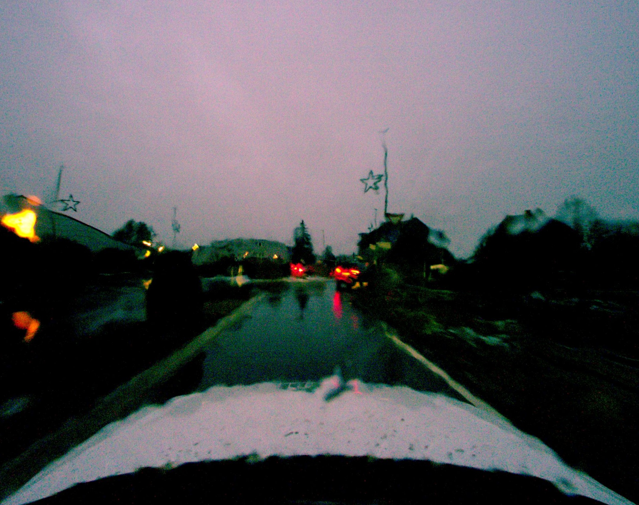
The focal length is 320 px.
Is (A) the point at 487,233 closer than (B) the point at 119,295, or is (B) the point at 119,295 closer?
(B) the point at 119,295

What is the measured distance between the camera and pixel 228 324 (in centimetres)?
763

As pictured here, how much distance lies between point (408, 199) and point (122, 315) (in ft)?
40.5

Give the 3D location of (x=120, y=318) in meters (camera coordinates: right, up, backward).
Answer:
(-3.86, -1.26, -5.92)

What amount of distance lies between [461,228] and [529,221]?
3150 centimetres

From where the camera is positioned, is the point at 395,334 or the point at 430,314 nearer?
the point at 395,334

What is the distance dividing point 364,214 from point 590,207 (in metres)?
15.3

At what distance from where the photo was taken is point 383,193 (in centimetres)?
1499

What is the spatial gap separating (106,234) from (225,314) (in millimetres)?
38139

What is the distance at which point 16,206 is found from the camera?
30.3 metres

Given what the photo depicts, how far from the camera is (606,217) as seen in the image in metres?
19.8

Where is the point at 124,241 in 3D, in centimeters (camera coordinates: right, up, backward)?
(-3074, 168, -4857)

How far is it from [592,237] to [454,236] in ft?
36.0

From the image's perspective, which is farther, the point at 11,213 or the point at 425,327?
the point at 11,213

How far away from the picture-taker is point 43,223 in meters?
32.5

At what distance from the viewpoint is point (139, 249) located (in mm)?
48795

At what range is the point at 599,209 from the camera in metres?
19.9

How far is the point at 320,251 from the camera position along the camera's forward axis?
6446 centimetres

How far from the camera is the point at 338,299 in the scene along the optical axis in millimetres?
21327

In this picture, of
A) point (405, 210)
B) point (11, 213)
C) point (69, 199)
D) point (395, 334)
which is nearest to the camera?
point (395, 334)

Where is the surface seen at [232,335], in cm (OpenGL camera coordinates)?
(-187, -177, -674)

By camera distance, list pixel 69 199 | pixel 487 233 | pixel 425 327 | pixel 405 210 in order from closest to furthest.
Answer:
pixel 425 327 < pixel 405 210 < pixel 69 199 < pixel 487 233

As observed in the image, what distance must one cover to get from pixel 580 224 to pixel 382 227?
14.2 m
